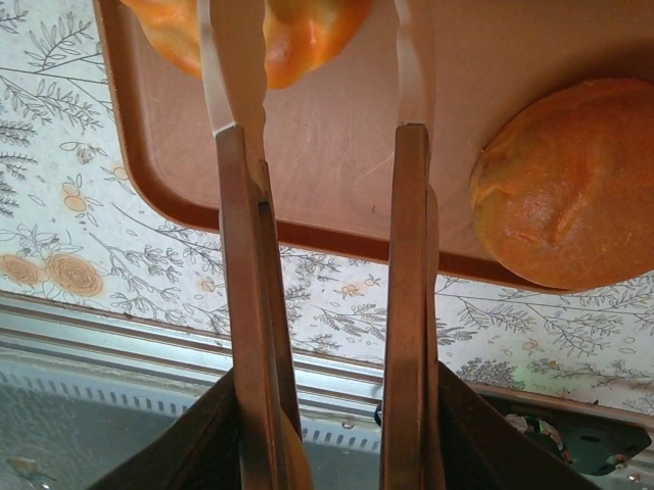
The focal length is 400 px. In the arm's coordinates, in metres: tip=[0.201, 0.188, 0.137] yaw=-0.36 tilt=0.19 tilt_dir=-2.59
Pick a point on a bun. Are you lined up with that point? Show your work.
Bun: at (567, 189)
Going straight down, the gripper lands at: (362, 166)
Error right in the picture ≈ 0.079 m
Error up in the picture ≈ 0.012 m (measured parallel to the ground, though from here the point appears below the landing spot)
Picture right, in the arm's axes = (cos(yaw), sin(yaw)) = (cos(-0.36), sin(-0.36)) = (0.936, -0.352)
Picture up, in the arm's axes = (-sin(yaw), cos(yaw)) = (0.352, 0.936)
Move = error right × picture right + error up × picture up = 0.079 × (0.936, -0.352) + 0.012 × (0.352, 0.936) = (0.078, -0.017) m
New position = tip + move = (0.201, 0.188) + (0.078, -0.017) = (0.279, 0.171) m
Length of the move = √(0.078² + (-0.017)²) = 0.080 m
Lined up (within 0.02 m)? 0.080 ≥ 0.02, so no
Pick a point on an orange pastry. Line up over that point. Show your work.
Orange pastry: at (277, 31)
Going straight down, the gripper lands at: (362, 166)
Error right in the picture ≈ -0.030 m
Error up in the picture ≈ 0.063 m
Picture right, in the arm's axes = (cos(yaw), sin(yaw)) = (cos(-0.36), sin(-0.36)) = (0.936, -0.352)
Picture up, in the arm's axes = (-sin(yaw), cos(yaw)) = (0.352, 0.936)
Move = error right × picture right + error up × picture up = -0.030 × (0.936, -0.352) + 0.063 × (0.352, 0.936) = (-0.006, 0.070) m
New position = tip + move = (0.201, 0.188) + (-0.006, 0.070) = (0.195, 0.258) m
Length of the move = √((-0.006)² + 0.070²) = 0.070 m
Lined up before the move (within 0.02 m)? 0.070 ≥ 0.02, so no
